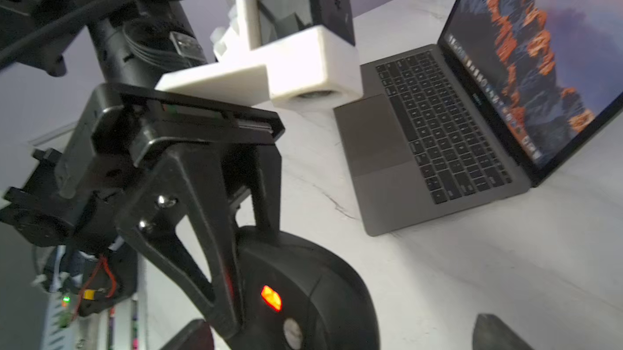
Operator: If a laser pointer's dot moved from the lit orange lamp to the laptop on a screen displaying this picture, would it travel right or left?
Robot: Right.
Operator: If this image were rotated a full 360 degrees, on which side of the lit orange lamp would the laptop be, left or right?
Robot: Right.
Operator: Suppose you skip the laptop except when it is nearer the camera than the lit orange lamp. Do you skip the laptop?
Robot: Yes.
